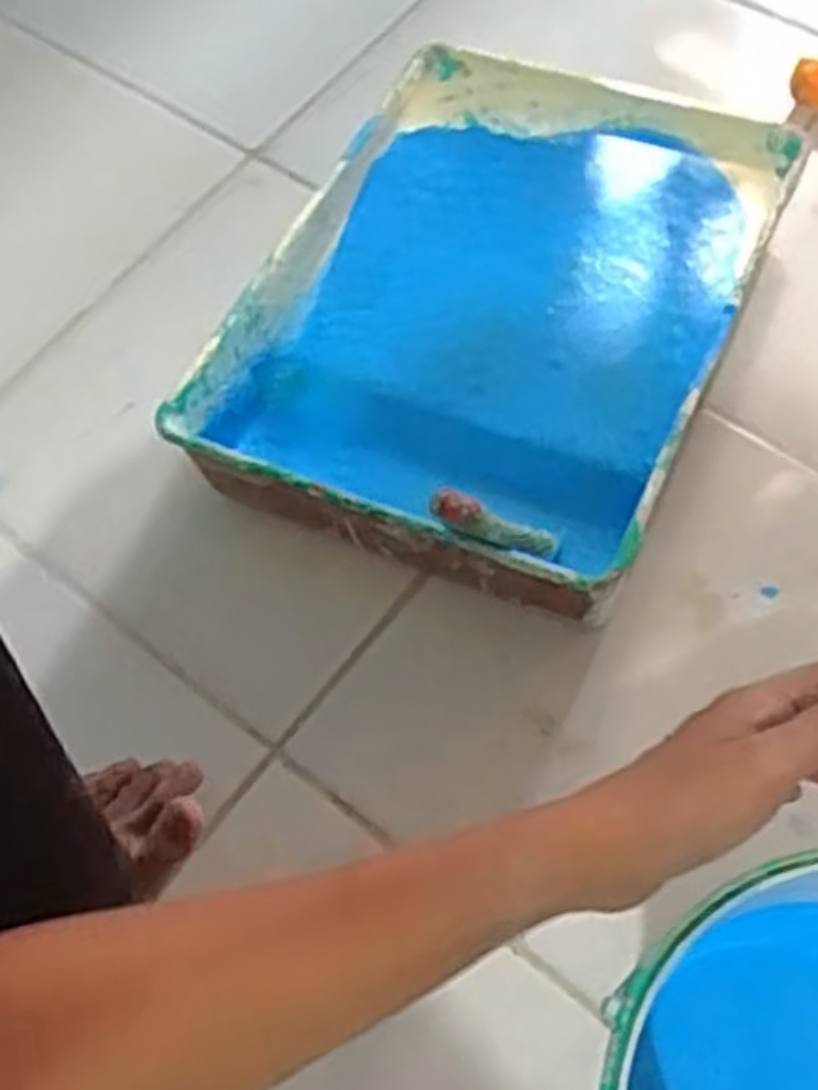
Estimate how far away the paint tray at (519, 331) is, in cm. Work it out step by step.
Opposite edges: (572, 74), (368, 551)
Physical size ≈ 31.6 cm
Size in pixels = √((572 - 368)² + (551 - 74)²) = 519 px
Focal length ≈ 1100 px
Depth = focal length · physical size / size in pixels = 1100 · 31.6 / 519 = 67.0 cm
